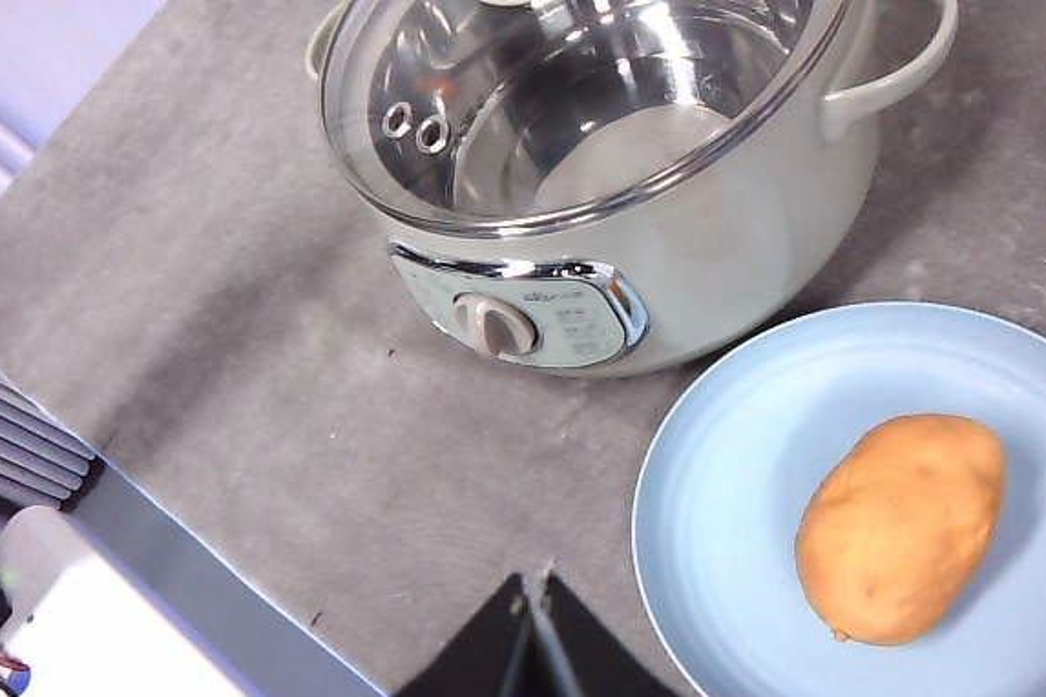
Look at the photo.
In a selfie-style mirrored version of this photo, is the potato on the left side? yes
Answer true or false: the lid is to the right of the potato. false
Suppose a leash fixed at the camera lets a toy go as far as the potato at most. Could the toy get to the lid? no
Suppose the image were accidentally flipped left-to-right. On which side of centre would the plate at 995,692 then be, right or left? left
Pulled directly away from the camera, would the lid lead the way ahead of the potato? yes
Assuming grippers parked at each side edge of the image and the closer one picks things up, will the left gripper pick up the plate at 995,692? no
